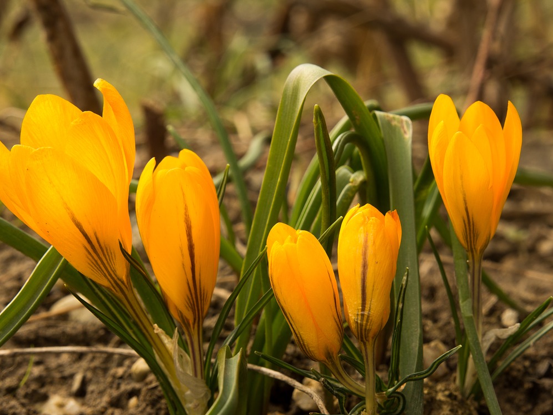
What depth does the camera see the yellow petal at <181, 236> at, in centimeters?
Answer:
20.1 centimeters.
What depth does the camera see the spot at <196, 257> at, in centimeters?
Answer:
20.5 centimeters.
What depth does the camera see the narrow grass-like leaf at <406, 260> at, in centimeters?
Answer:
23.2 centimeters.
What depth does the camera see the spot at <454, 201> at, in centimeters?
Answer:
21.2 centimeters.
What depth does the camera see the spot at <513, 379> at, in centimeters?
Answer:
27.7 centimeters.
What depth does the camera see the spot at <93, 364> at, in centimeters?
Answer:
29.8 centimeters.
